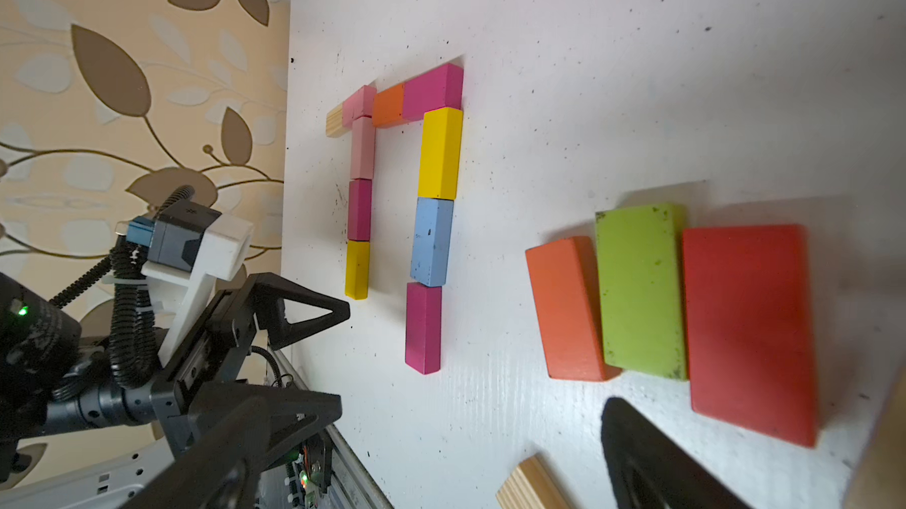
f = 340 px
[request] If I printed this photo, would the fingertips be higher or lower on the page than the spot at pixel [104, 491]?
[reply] The fingertips are higher in the photo.
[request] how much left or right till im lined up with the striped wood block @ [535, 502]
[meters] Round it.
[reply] The left-right offset of the striped wood block @ [535, 502] with respect to the end effector is 0.05 m right.
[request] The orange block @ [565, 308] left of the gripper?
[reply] no
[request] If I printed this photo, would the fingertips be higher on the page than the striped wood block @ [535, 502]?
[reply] Yes.
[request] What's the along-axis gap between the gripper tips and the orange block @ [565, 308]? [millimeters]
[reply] The gripper's remaining advance to be level with the orange block @ [565, 308] is 63 mm.
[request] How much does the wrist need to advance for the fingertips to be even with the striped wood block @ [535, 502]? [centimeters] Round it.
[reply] The approach-axis offset between the TCP and the striped wood block @ [535, 502] is 3 cm.
